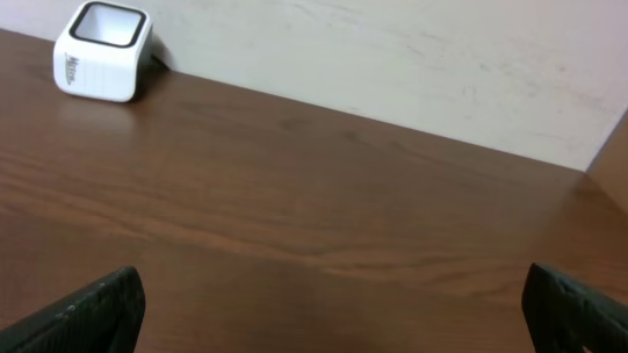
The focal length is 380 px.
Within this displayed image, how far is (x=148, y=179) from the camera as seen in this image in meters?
0.367

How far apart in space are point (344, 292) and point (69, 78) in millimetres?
393

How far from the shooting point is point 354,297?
31.0cm

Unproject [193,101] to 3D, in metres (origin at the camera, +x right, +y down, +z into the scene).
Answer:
(-0.164, -0.103, 0.517)

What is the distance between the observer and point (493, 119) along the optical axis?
60.9 centimetres

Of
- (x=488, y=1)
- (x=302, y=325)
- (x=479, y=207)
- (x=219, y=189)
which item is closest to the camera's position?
(x=302, y=325)

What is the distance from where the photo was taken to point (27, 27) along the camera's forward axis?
21.64 inches

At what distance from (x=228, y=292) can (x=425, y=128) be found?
1.480 feet

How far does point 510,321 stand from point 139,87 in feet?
1.646

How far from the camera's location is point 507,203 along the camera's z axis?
1.629 feet

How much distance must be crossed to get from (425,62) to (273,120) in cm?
24.7

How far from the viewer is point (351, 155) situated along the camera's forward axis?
1.650 ft

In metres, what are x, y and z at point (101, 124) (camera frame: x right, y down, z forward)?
(-0.234, -0.057, 0.421)

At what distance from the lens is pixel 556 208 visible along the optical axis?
0.522m

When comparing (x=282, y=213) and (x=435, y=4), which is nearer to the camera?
(x=282, y=213)

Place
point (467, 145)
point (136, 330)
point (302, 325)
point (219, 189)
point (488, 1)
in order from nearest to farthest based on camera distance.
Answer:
point (136, 330) < point (302, 325) < point (219, 189) < point (488, 1) < point (467, 145)

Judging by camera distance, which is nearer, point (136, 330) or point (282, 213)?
point (136, 330)

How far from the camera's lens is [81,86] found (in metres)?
0.446

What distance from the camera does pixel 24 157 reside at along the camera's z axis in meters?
0.351

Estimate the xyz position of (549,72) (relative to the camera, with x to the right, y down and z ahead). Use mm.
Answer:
(368, -162, 565)

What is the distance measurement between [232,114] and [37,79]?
0.235 metres

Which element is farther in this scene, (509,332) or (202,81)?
(202,81)

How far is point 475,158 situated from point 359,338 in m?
0.411
